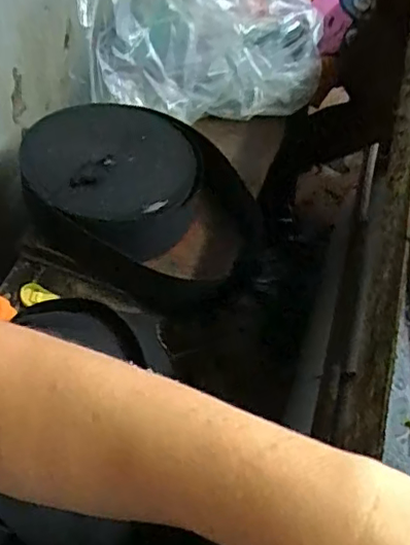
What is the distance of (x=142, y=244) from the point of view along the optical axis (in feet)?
2.400

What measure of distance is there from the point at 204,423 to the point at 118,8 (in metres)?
0.710

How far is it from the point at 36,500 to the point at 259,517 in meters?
0.121

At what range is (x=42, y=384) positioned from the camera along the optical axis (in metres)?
0.251

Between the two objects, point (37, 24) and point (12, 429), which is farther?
point (37, 24)

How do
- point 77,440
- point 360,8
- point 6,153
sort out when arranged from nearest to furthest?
point 77,440, point 6,153, point 360,8

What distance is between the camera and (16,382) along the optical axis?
25.3 cm

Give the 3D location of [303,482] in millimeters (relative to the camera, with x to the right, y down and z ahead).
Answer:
(34, 73, 201)

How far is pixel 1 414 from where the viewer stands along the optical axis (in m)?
0.250

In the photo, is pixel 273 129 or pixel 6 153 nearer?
pixel 6 153

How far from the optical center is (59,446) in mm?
243

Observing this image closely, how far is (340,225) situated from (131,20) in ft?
2.456

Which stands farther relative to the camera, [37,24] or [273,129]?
[273,129]

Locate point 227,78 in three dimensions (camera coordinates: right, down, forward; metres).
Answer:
(0.027, -0.269, 0.898)

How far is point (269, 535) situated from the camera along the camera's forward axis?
19.8cm

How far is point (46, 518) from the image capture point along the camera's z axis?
0.418 meters

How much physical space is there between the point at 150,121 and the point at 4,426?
62.2cm

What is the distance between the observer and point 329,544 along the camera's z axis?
0.188 meters

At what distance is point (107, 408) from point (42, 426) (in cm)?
3.3

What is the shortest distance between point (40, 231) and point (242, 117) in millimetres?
367

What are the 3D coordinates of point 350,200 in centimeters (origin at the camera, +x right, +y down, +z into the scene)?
(31.9, -15.3, 139.8)

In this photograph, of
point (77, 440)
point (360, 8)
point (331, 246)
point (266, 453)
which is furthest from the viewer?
point (331, 246)

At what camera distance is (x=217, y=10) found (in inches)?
35.48
